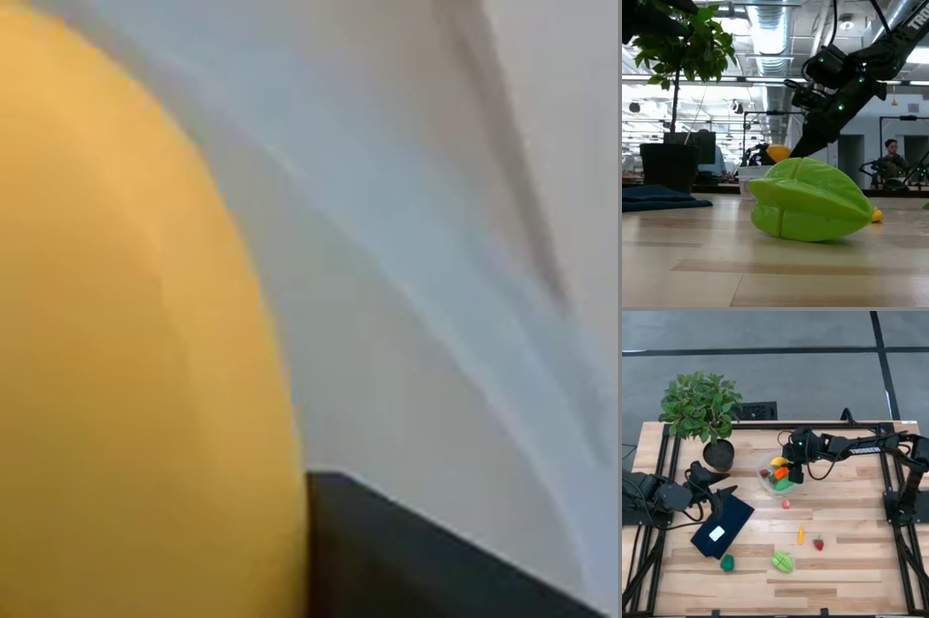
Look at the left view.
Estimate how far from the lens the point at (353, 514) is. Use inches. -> About 3.9 in
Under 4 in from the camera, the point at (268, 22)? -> No
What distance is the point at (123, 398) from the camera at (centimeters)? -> About 8.8 cm
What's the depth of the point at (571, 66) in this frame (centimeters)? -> About 24.6 cm
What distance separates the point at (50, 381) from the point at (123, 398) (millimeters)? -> About 5 mm
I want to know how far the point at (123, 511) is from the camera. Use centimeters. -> About 9.0 cm
